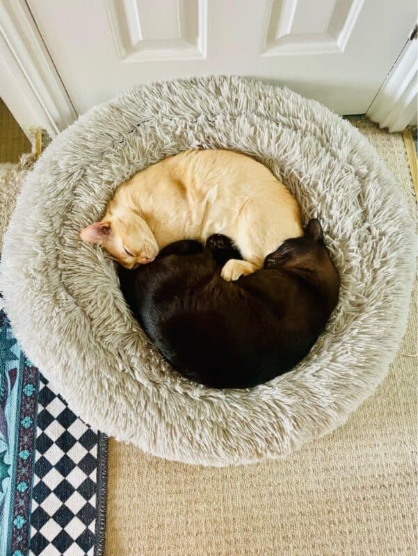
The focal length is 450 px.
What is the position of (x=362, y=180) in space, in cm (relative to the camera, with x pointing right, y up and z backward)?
(37, 24, -109)

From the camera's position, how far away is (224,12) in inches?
38.4

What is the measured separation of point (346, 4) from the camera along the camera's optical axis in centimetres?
101

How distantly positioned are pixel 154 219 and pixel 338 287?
456mm

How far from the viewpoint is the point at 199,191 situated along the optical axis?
3.51ft

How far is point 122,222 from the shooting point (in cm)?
101

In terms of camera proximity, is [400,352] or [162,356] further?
[400,352]

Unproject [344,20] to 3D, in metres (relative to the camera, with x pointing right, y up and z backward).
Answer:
(0.32, 0.61, -1.05)

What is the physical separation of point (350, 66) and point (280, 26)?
25 cm

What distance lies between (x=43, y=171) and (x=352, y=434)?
1014 millimetres

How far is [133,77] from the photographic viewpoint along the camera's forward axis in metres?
1.15

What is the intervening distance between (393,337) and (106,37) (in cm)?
94

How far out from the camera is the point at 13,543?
1060 millimetres

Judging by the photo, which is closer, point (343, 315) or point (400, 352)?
point (343, 315)

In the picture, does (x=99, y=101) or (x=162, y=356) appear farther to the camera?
(x=99, y=101)

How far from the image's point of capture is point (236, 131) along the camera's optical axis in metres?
1.11

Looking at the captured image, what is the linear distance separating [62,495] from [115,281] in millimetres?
543

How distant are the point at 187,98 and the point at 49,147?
0.37 m

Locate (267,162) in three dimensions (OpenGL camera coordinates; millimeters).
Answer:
(148, 293, -1133)

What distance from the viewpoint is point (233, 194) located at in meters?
1.05

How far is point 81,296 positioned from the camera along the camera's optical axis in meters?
1.00
